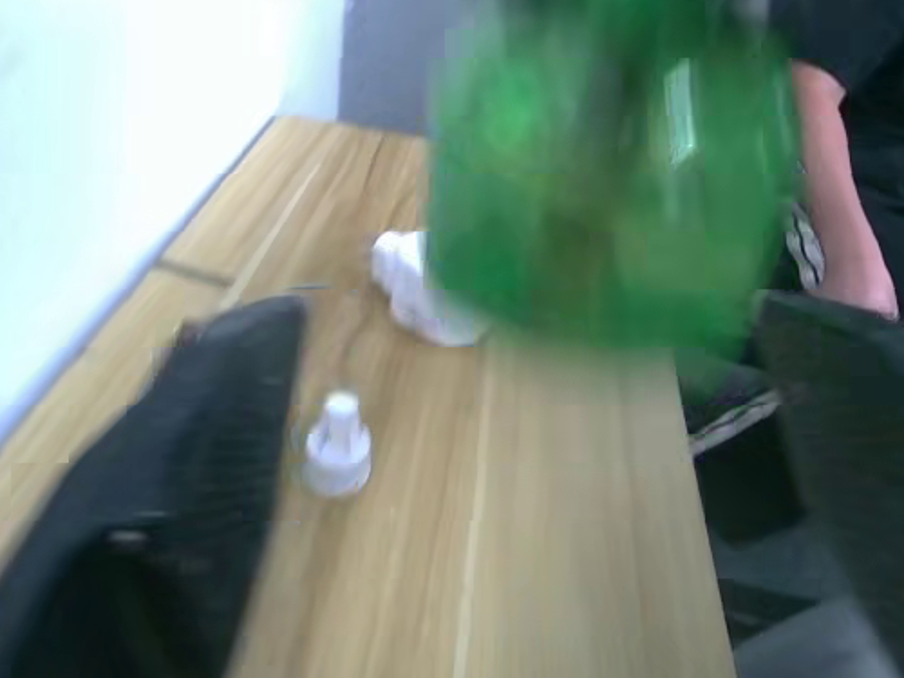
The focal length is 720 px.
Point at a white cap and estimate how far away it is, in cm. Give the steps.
Location: (333, 442)
Endpoints: (304, 443), (371, 443)
Size in pixels = 371 - 304 = 67 px
Physical size ≈ 2.7 cm
Depth = focal length * physical size / size in pixels = 720 * 2.7 / 67 = 29.0 cm
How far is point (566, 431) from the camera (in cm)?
33.1
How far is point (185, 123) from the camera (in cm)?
40.4
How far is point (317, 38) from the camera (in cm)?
64.6
